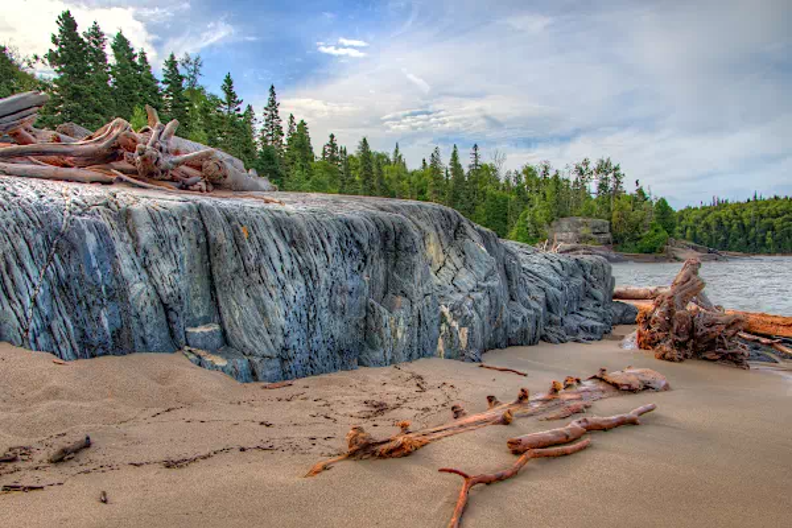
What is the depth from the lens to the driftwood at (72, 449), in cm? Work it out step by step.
Edge pixels: (48, 461), (90, 438)
Real span parallel to the image plane ~ 30.2 cm
Apparent span = sqrt((90 - 48)**2 + (461 - 438)**2) = 48 px
Focal length ~ 430 px
Depth = focal length * real span / apparent span = 430 * 30.2 / 48 = 270.5 cm
